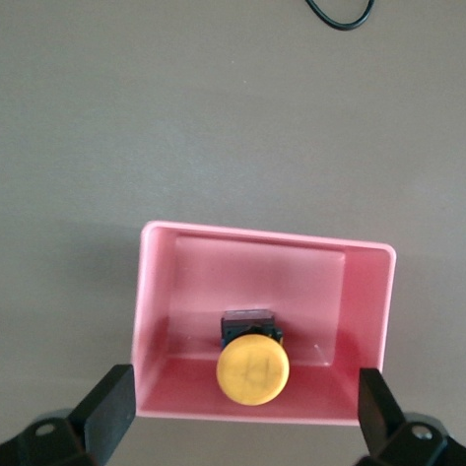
The side offset from the fingertips to the pink bin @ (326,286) works out to five centimetres to the right.
The yellow button sits four centimetres from the gripper's fingertips.
Counting only the direction the gripper points, the pink bin is ahead of the jaw tips by thirteen centimetres.
